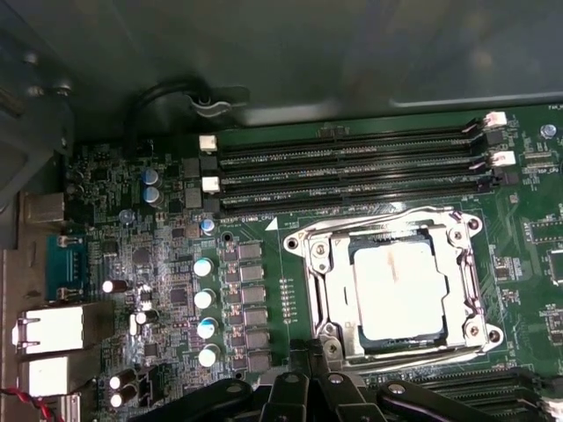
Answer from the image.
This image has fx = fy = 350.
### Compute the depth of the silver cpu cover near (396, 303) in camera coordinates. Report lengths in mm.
164 mm, roughly.

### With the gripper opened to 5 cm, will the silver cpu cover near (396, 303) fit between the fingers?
no

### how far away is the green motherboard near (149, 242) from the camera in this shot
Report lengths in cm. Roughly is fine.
About 17 cm.

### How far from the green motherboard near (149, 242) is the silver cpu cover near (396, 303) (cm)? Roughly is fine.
I'd say 12 cm.

